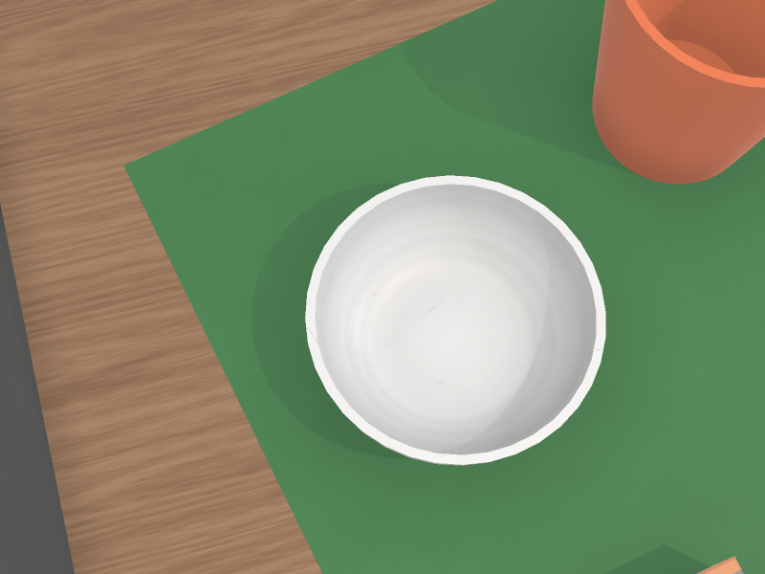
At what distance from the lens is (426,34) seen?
19.56 inches

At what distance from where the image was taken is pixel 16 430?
1076 mm

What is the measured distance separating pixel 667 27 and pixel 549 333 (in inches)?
4.81

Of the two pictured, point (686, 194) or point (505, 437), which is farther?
point (686, 194)

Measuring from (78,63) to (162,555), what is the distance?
48.4 cm

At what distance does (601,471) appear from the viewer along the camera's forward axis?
0.450m

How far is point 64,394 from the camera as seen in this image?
48.63 inches

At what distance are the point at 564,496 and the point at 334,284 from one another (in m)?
0.102

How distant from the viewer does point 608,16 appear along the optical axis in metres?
0.417

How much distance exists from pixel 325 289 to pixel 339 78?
0.295ft

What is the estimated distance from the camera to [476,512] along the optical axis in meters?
0.444

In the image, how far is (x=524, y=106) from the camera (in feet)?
1.605

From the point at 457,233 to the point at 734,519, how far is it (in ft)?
0.428

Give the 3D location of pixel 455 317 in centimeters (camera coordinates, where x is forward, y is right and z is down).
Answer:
(46.0, 2.5, 1.0)

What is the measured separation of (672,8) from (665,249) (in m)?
0.084

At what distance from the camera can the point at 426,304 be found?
1.513ft

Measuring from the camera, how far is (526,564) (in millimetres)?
440

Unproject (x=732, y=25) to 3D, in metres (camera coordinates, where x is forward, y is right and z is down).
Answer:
(0.477, 0.122, -0.091)

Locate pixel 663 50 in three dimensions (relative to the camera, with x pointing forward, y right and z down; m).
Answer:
(0.385, 0.079, -0.067)
